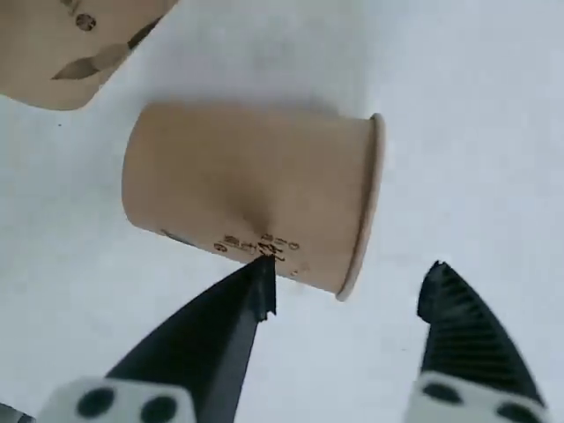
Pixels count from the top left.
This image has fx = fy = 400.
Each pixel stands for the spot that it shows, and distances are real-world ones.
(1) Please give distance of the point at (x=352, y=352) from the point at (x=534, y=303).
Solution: 110 mm
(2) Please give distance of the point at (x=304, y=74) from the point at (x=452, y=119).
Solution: 73 mm
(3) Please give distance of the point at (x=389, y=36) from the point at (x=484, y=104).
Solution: 55 mm
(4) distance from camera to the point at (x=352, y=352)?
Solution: 247 mm
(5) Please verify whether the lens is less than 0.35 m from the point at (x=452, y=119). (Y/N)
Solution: Y
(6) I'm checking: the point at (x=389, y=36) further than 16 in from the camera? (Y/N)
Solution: N
